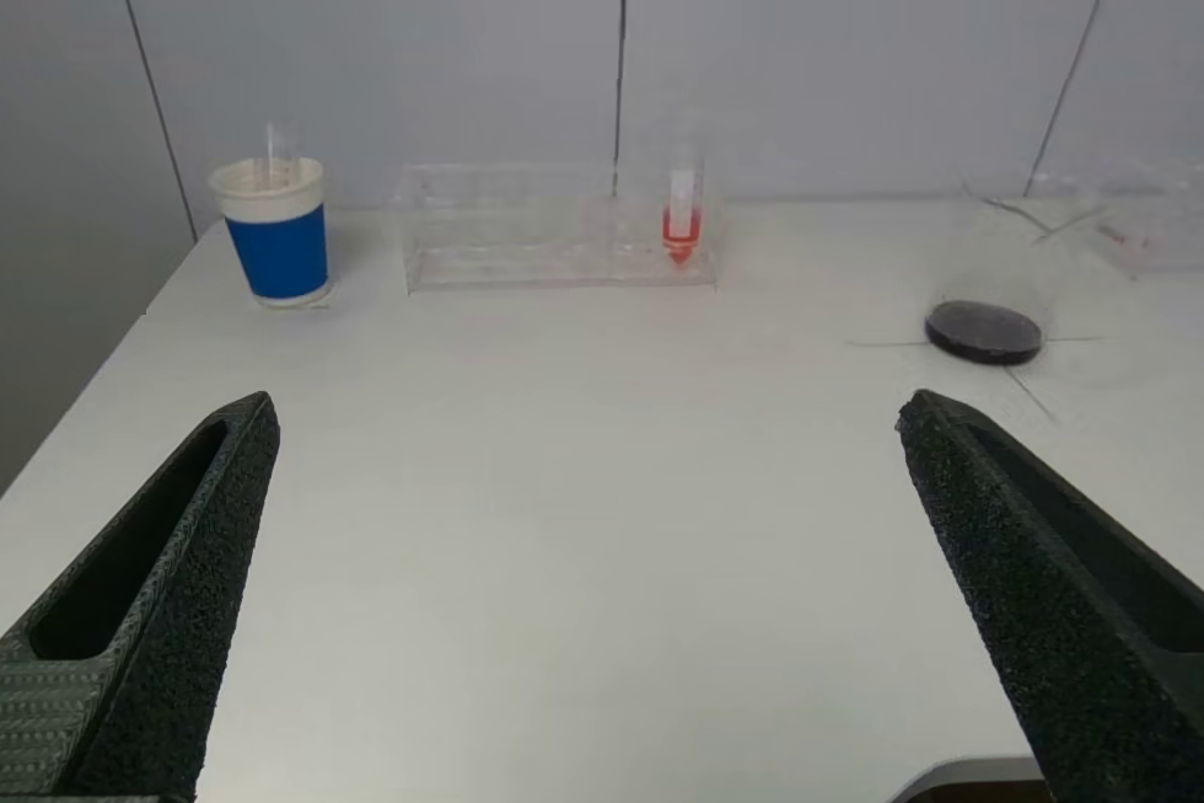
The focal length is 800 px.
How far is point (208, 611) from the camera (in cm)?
9.3
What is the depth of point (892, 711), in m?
0.314
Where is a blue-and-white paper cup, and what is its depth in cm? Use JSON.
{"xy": [274, 217], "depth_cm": 55.1}
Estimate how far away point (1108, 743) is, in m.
0.076
